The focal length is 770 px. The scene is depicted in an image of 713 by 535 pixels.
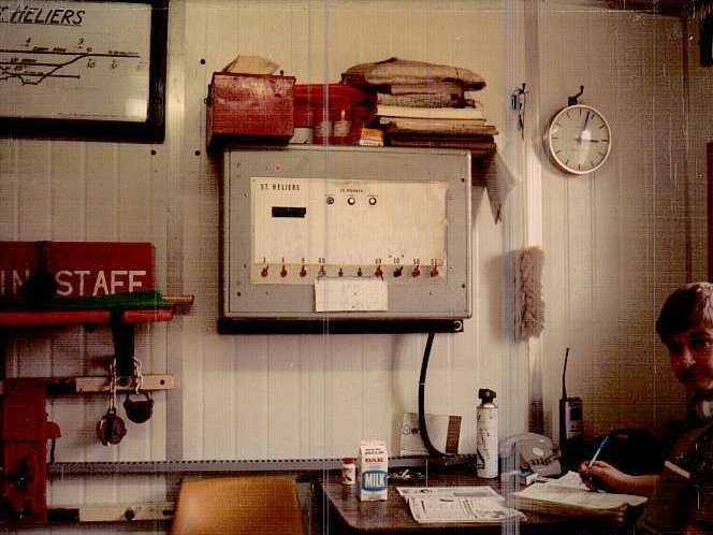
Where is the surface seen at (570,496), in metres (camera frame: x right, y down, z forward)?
(0.67, 0.72, 2.40)

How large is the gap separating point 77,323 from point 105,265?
0.73 feet

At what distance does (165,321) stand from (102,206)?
48 centimetres

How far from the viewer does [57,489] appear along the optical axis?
9.02 feet

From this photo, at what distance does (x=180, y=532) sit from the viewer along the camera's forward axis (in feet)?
8.57

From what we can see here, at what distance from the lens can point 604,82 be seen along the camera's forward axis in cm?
316

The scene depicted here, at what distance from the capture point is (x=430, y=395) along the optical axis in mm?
2997

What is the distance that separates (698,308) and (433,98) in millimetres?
1214

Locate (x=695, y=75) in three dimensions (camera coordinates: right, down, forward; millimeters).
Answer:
(1407, -796, 3182)

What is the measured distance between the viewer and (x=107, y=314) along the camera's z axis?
2590mm

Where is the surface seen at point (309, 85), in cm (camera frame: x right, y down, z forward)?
(-17, -65, 276)

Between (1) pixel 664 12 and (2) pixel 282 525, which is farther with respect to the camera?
(1) pixel 664 12

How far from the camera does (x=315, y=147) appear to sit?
273 centimetres

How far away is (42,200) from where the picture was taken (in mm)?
2798

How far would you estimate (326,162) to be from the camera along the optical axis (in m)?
2.73

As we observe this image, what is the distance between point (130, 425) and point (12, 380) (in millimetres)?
433

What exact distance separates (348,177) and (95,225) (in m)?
0.94

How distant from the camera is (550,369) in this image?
308 cm

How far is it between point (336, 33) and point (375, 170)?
62 cm

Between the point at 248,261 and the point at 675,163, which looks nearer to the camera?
the point at 248,261
